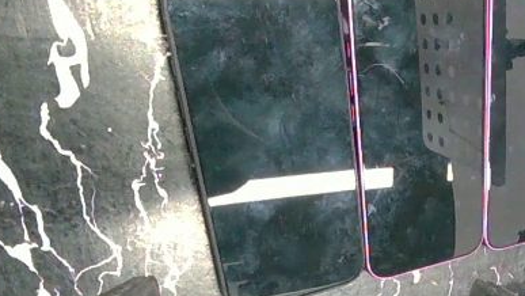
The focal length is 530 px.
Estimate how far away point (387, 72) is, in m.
0.24
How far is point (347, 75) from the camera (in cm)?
23.0
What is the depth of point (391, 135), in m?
0.25
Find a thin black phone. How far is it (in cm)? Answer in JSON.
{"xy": [253, 29], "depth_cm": 20.9}
